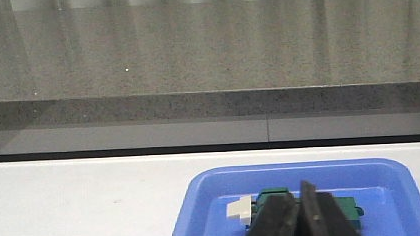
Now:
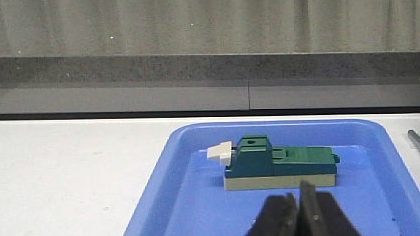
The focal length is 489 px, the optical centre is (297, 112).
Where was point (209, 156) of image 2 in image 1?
[229, 214]
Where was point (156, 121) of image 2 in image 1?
[174, 158]
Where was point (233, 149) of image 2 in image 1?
[253, 204]
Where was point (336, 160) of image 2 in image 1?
[360, 213]
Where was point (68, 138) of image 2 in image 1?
[88, 182]
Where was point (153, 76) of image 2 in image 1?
[170, 114]
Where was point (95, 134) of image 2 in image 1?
[115, 176]
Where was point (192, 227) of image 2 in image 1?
out of view
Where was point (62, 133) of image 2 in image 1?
[82, 176]
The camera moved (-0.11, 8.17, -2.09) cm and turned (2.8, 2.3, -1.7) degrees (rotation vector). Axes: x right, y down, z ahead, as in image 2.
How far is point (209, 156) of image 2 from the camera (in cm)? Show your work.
In image 1: (229, 214)
Lens distortion: small
With the camera's turn undone = (229, 214) rotated by (-2.8, -2.3, 1.7) degrees = (205, 238)
Shift in y = 238 - 156 = 82 px
Pixels from centre = 238 - 112 = 126 px
Depth = (focal length · move down - pixels from centre · move ahead) / shift = (489 · 8.17 - 126 · (-2.09)) / 82 = (3995.13 - (-263.34)) / 82 = 4258.47 / 82 = 51.9 cm
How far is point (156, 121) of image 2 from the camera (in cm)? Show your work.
In image 1: (174, 158)
Lens distortion: small
With the camera's turn undone = (174, 158) rotated by (-2.8, -2.3, 1.7) degrees = (150, 179)
Shift in y = 179 - 121 = 58 px
Pixels from centre = 179 - 112 = 67 px
Depth = (focal length · move down - pixels from centre · move ahead) / shift = (489 · 8.17 - 67 · (-2.09)) / 58 = (3995.13 - (-140.03)) / 58 = 4135.16 / 58 = 71.3 cm
